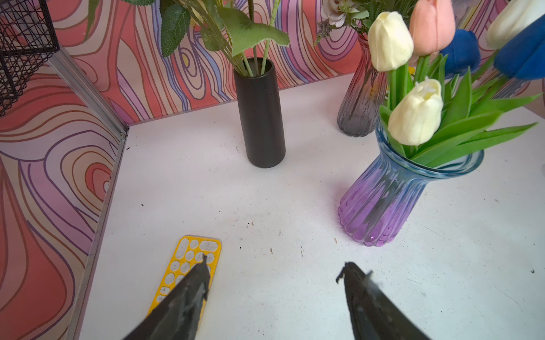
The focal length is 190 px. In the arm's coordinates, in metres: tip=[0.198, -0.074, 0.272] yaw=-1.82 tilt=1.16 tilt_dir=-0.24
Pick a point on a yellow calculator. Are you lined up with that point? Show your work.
Yellow calculator: at (194, 247)
Spot straight below the gripper: (279, 314)
Gap right in the image: about -0.160 m
Gap up in the image: about 0.099 m
Image right, in the arm's axes = (cos(yaw), sin(yaw)) = (cos(-1.82), sin(-1.82)) = (-0.247, -0.969)
Image up, in the arm's axes = (-sin(yaw), cos(yaw)) = (0.969, -0.247)
Move = gap right * image right + gap up * image up = -0.160 * (-0.247, -0.969) + 0.099 * (0.969, -0.247) = (0.135, 0.131) m
New position = tip + move = (0.198, -0.074) + (0.135, 0.131) = (0.333, 0.057) m
Length of the move = sqrt(0.135^2 + 0.131^2) = 0.188 m
Lined up (within 0.02 m)? 0.188 >= 0.02, so no
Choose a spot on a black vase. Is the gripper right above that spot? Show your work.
Black vase: at (258, 96)
Spot straight below the gripper: (279, 314)
Gap right in the image: about -0.027 m
Gap up in the image: about 0.273 m
Image right, in the arm's axes = (cos(yaw), sin(yaw)) = (cos(-1.82), sin(-1.82)) = (-0.247, -0.969)
Image up, in the arm's axes = (-sin(yaw), cos(yaw)) = (0.969, -0.247)
Move = gap right * image right + gap up * image up = -0.027 * (-0.247, -0.969) + 0.273 * (0.969, -0.247) = (0.271, -0.041) m
New position = tip + move = (0.198, -0.074) + (0.271, -0.041) = (0.469, -0.115) m
Length of the move = sqrt(0.271^2 + (-0.041)^2) = 0.274 m
Lined up (within 0.02 m)? 0.274 >= 0.02, so no
